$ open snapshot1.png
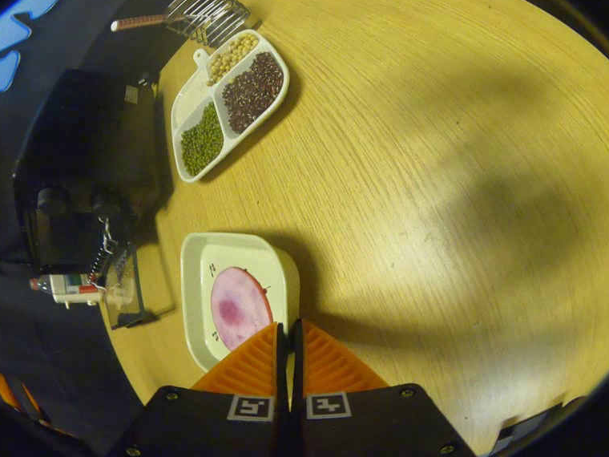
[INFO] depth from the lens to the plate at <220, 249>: 8.2 inches
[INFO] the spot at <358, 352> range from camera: 5.6 inches
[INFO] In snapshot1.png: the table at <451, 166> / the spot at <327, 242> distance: 3.5 inches
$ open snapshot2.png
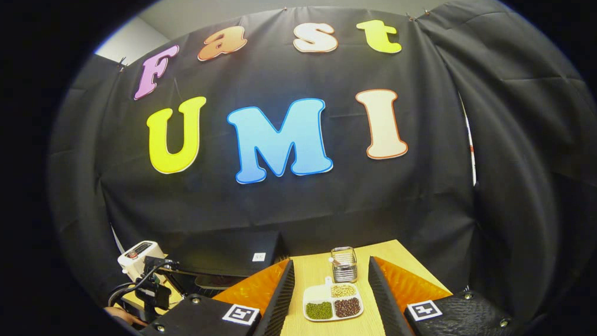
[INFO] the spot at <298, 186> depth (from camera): 26.7 inches
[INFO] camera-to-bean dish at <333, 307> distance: 14.3 inches
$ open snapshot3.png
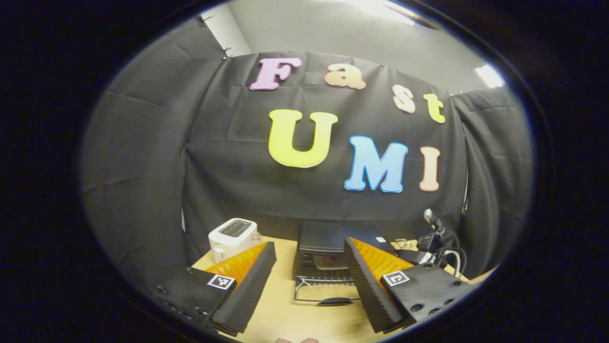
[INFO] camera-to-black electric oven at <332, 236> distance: 20.0 inches
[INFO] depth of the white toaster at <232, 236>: 17.9 inches
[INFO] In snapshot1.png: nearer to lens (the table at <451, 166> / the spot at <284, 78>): the table at <451, 166>
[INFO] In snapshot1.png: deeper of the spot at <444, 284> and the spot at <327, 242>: the spot at <327, 242>
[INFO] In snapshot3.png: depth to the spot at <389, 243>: 17.4 inches
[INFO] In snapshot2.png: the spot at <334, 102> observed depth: 26.3 inches
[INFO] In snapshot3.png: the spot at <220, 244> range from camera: 16.0 inches
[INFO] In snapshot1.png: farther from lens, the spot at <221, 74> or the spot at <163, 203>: the spot at <163, 203>
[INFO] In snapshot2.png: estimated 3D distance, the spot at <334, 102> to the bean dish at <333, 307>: 29.7 inches
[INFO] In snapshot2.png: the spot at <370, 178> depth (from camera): 26.5 inches
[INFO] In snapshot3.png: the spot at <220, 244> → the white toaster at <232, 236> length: 2.3 inches
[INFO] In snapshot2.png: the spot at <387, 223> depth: 26.8 inches
